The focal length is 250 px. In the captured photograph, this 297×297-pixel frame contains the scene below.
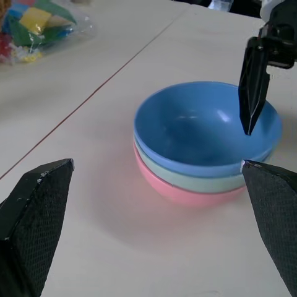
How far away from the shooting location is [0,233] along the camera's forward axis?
0.182ft

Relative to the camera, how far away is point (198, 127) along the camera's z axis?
0.283 m

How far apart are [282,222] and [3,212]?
0.264 ft

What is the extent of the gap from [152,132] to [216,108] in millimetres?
76

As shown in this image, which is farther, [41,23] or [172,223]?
[41,23]

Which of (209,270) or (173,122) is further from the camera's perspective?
(173,122)

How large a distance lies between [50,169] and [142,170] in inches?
6.18

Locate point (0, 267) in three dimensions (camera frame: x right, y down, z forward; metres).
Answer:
(-0.035, 0.029, 0.056)

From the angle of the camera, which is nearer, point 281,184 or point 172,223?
point 281,184

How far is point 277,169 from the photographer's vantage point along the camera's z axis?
85 millimetres

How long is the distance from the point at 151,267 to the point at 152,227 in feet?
0.112

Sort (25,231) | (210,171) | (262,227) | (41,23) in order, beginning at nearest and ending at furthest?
(25,231) < (262,227) < (210,171) < (41,23)

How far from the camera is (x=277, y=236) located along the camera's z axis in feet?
0.260

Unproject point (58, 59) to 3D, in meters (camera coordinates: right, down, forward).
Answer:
(-0.158, -0.155, 0.415)

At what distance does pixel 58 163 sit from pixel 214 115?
0.728ft

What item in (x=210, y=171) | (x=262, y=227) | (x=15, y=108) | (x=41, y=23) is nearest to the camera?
(x=262, y=227)

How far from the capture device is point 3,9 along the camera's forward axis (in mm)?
343

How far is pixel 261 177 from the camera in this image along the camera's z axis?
0.294 feet

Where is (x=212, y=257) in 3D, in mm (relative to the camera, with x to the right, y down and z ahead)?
(54, 92, 208)

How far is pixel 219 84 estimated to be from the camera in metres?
0.262

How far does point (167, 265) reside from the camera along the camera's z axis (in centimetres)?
20.2

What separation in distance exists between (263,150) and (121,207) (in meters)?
0.136

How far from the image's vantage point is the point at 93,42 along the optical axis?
0.467 m
